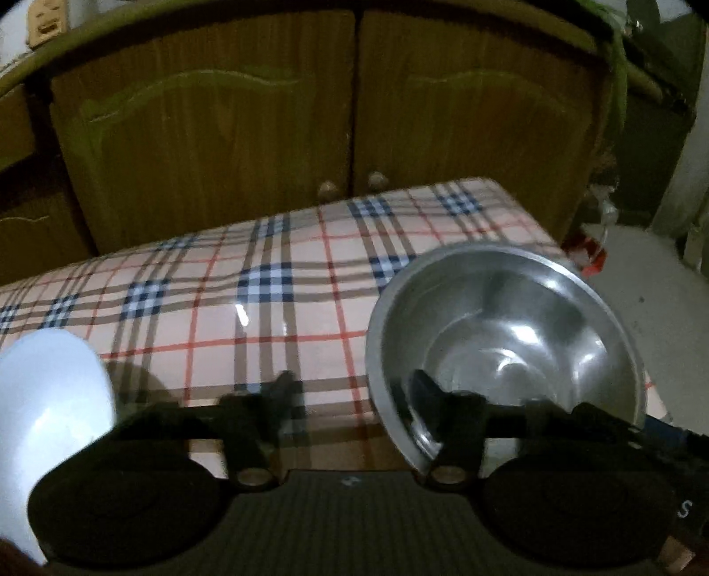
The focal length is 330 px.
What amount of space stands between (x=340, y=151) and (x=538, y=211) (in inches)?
13.98

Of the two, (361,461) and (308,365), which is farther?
(308,365)

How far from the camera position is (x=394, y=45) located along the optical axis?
291 millimetres

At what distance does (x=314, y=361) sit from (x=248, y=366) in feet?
0.138

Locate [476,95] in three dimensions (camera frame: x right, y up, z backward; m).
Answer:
(0.158, 0.265, -0.342)

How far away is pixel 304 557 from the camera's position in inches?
1.58

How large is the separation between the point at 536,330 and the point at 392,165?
0.298 metres

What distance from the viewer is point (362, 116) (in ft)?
1.159

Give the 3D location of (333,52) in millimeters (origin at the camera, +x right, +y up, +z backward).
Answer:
(-22, 278, -291)

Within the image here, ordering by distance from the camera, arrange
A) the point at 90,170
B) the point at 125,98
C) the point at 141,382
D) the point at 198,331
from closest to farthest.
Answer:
the point at 141,382
the point at 198,331
the point at 125,98
the point at 90,170

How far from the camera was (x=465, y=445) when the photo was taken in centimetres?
7.3

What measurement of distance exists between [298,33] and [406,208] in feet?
0.774

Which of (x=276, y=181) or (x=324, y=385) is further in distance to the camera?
(x=276, y=181)

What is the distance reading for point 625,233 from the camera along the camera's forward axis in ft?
4.018

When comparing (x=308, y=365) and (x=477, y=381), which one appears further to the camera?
(x=308, y=365)

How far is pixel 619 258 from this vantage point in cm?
106.9

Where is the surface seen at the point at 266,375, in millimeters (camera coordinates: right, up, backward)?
(-54, -45, -197)

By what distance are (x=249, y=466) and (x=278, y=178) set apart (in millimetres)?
387

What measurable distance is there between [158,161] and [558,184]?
1.986 feet

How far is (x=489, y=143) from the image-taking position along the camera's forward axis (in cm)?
39.5

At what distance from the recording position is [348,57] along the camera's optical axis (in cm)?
29.8

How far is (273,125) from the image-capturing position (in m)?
0.343

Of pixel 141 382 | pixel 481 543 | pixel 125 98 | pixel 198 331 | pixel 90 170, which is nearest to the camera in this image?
pixel 481 543
